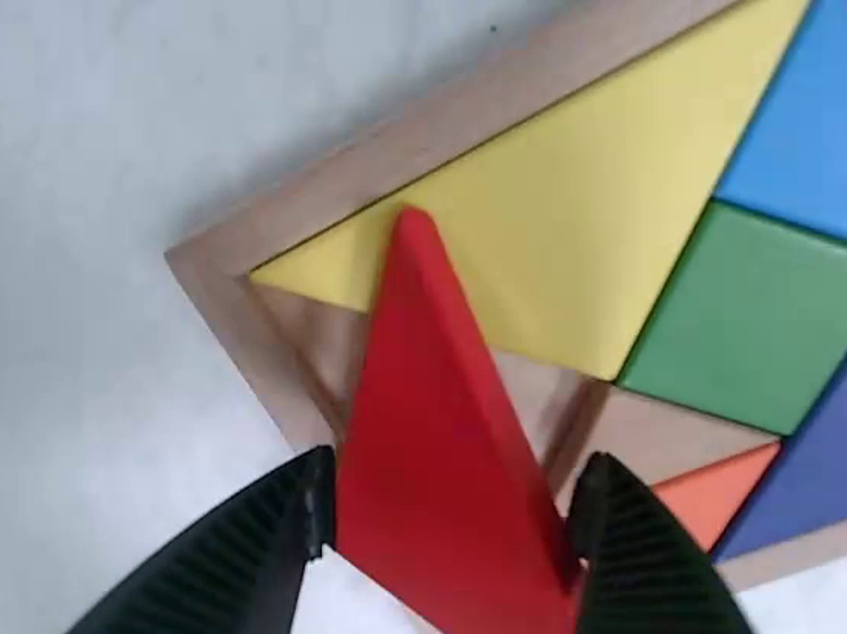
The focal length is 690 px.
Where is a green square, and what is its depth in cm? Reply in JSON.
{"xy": [743, 342], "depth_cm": 11.7}
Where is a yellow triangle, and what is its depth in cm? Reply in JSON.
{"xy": [564, 216], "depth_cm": 11.1}
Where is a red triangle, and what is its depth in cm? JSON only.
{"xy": [448, 516], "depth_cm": 11.1}
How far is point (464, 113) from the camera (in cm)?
10.4
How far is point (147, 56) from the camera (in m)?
0.11
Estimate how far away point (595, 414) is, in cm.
12.7
